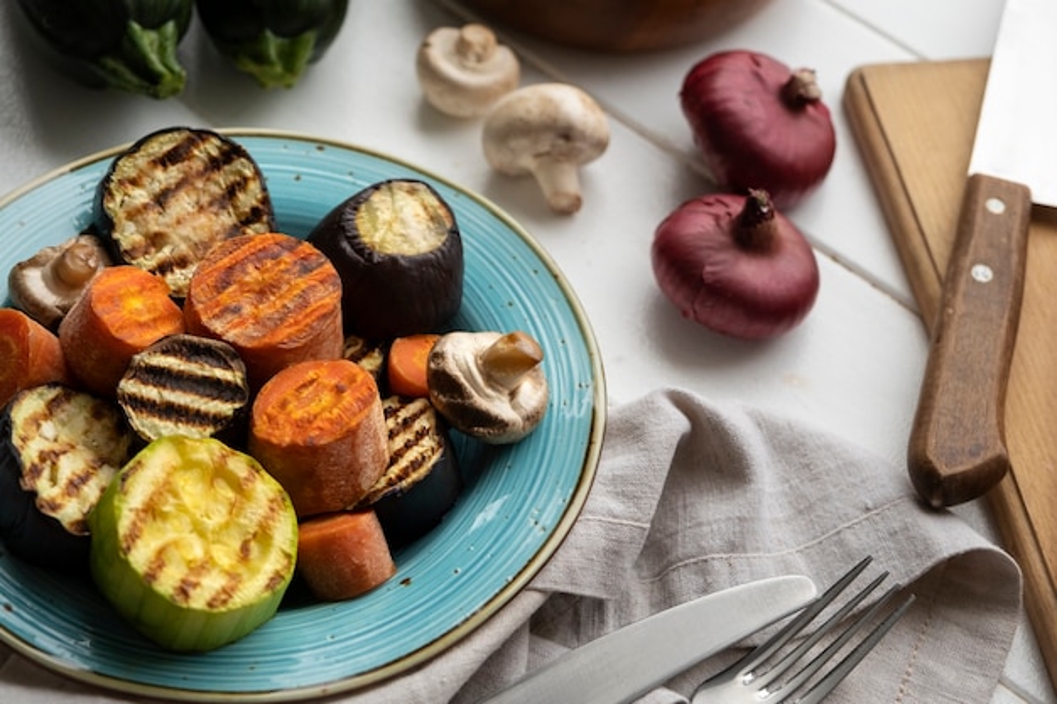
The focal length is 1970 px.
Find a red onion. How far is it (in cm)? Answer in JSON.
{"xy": [735, 265], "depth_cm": 77.1}
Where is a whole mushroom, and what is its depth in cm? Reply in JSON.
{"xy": [547, 139], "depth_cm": 80.1}
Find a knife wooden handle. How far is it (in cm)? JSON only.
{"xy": [971, 350], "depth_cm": 75.1}
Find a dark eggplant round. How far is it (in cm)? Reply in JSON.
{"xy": [394, 259], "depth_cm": 67.1}
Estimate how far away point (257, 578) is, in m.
0.603
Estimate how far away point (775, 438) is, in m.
0.734
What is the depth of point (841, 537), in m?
0.715
